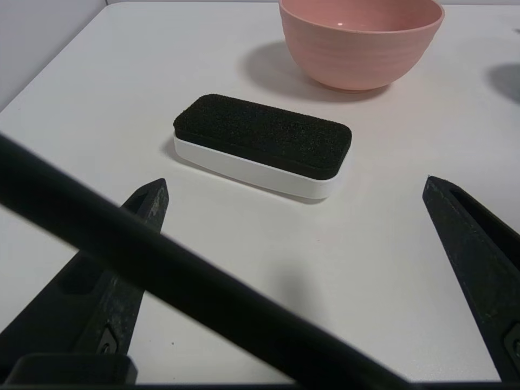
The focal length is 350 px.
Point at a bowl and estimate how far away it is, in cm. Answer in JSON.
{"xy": [358, 41], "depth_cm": 27.2}
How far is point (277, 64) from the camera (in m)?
0.39
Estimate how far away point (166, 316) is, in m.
0.18
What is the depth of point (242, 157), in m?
0.24
